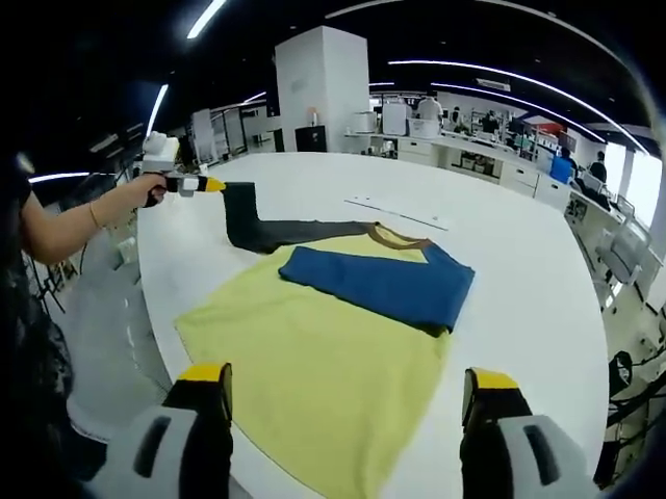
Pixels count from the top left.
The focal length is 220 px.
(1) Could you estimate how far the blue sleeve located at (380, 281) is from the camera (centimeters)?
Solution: 34.0 cm.
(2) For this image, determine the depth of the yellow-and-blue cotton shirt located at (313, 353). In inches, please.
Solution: 9.9 in.
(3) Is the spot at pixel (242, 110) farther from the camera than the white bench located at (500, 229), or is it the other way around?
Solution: The spot at pixel (242, 110).
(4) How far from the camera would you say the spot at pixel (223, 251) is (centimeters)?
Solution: 44.7 cm.
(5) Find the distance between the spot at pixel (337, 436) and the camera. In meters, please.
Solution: 0.172 m.
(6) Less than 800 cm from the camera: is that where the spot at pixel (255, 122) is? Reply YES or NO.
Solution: YES.
